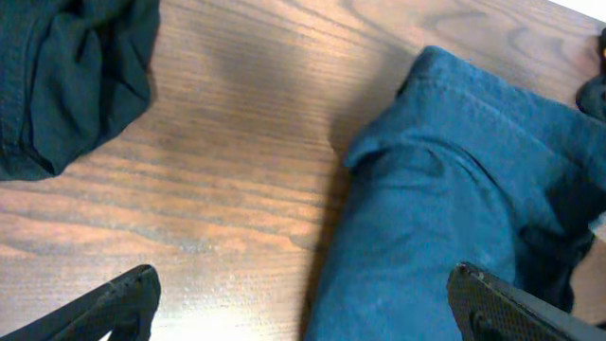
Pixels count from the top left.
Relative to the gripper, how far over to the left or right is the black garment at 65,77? 0.137 metres to the left.
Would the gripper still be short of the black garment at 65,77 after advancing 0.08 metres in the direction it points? Yes.
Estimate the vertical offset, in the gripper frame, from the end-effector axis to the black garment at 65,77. 0.044 metres up.
